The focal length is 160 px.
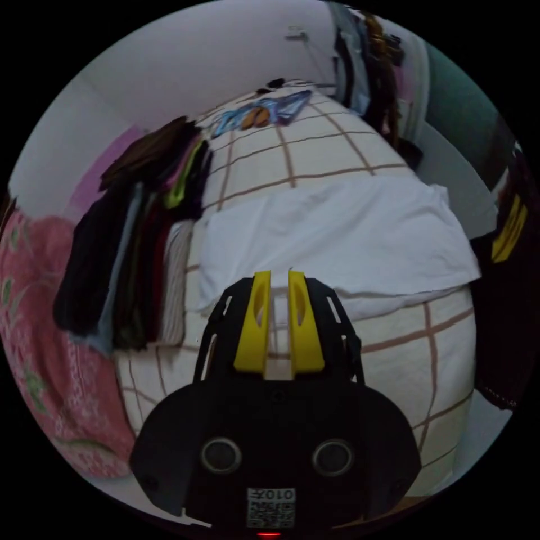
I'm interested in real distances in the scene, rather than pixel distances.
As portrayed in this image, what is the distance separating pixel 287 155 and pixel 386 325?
0.561m

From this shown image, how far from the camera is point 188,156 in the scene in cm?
42.0

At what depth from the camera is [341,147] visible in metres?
0.392

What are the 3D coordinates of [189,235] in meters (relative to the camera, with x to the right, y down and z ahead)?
(-0.266, -0.127, 0.453)

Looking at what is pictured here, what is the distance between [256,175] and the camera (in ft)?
1.483

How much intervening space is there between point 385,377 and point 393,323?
103 millimetres

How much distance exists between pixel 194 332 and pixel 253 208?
365 mm

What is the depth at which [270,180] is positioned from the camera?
0.424 metres

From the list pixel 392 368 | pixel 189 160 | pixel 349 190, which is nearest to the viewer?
pixel 392 368

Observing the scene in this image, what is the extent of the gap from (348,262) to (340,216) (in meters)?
0.102

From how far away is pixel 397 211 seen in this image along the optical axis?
26.0 cm

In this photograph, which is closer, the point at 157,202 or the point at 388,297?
the point at 388,297

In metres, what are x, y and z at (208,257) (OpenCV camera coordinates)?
(-0.172, -0.050, 0.399)

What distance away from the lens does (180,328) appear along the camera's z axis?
14.22 inches

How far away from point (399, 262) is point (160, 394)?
75.7 cm

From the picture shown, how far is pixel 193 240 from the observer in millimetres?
458

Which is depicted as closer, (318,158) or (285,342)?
(285,342)

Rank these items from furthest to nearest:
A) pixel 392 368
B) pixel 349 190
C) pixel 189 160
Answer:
1. pixel 189 160
2. pixel 349 190
3. pixel 392 368

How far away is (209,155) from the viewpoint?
1.864 feet

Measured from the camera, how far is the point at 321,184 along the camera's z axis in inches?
14.52

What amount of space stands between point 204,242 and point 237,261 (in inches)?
5.29

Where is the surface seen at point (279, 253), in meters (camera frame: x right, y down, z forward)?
(0.014, -0.049, 0.340)

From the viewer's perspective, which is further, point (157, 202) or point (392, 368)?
point (157, 202)
